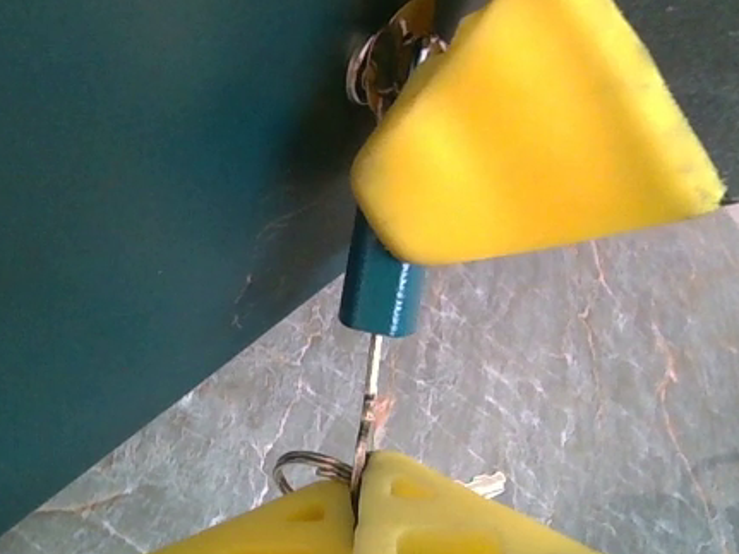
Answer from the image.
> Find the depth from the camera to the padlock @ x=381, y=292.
8.7 centimeters
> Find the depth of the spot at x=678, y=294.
44.6 centimeters
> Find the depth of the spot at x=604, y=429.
30.2 centimeters
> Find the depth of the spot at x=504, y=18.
7.2 centimeters
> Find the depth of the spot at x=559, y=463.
26.7 centimeters
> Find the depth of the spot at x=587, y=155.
7.4 centimeters
